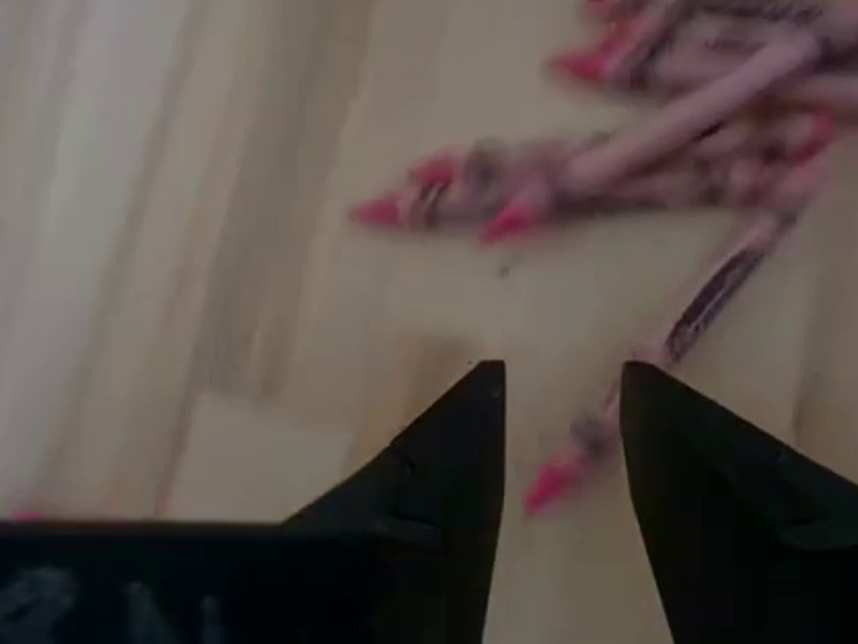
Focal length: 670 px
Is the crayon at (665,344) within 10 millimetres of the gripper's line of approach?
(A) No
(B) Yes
(A) No
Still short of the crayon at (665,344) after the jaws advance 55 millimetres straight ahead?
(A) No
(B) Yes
(A) No
